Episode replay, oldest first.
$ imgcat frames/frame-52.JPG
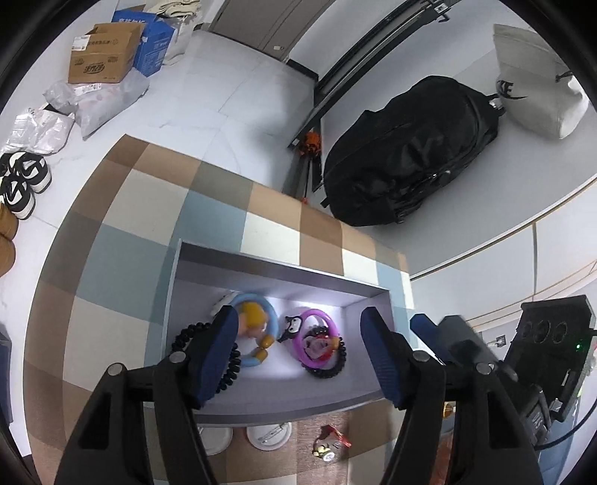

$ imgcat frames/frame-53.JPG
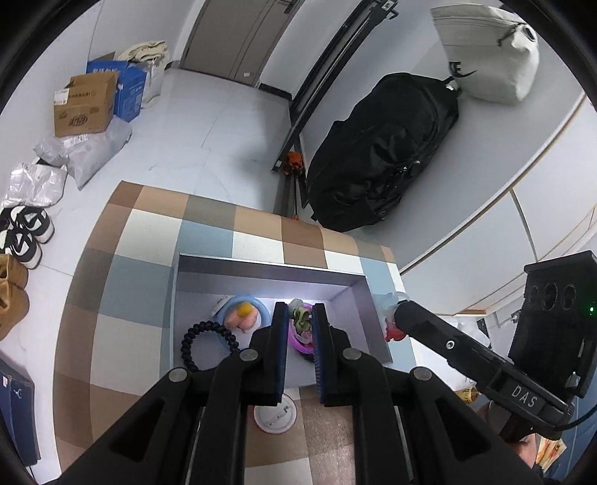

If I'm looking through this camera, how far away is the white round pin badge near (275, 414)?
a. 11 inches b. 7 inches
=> b.
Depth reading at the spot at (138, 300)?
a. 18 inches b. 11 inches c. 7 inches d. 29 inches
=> c.
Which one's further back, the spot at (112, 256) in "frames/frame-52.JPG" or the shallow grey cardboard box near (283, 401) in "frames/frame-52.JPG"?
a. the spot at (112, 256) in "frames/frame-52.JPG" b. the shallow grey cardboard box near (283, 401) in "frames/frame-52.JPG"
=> b.
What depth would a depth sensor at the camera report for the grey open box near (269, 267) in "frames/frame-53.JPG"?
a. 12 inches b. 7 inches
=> b.
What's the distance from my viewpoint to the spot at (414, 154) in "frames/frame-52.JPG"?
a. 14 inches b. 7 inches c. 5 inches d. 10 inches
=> a.
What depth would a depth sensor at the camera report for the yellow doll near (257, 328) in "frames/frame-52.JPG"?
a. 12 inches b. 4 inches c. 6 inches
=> c.
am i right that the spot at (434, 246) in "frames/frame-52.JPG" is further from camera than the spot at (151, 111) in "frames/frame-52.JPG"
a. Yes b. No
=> b.
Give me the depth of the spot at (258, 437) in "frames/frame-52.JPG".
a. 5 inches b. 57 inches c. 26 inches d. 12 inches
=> a.
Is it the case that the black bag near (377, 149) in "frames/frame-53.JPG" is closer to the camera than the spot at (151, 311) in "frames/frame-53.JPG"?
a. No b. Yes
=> a.
